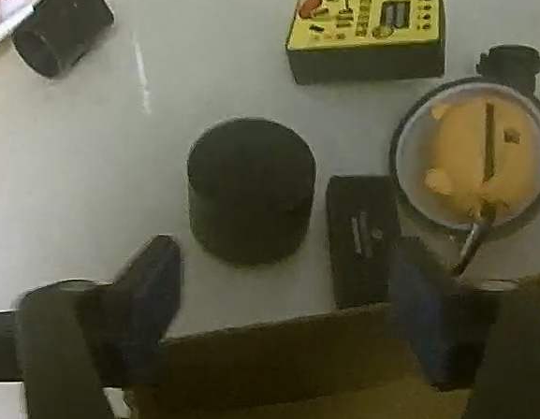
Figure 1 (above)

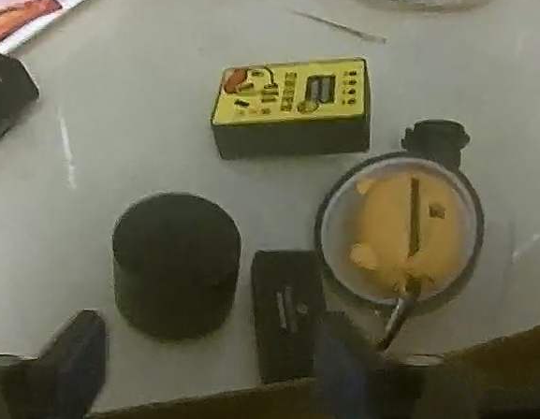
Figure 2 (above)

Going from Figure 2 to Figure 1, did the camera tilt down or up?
down
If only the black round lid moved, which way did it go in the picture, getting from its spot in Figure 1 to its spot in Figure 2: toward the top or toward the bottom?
toward the bottom
